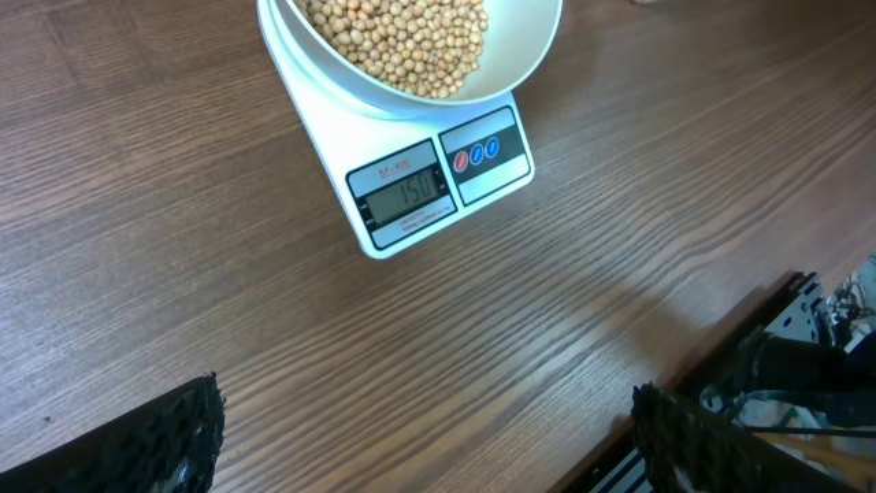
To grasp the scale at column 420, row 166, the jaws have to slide left.
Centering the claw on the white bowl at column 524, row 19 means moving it 52 millimeters to the right and 78 millimeters up.
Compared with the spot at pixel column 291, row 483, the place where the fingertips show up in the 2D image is higher.
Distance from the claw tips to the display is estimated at 215 millimeters.
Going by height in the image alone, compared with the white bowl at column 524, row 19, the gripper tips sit lower.
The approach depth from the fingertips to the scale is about 226 millimeters.
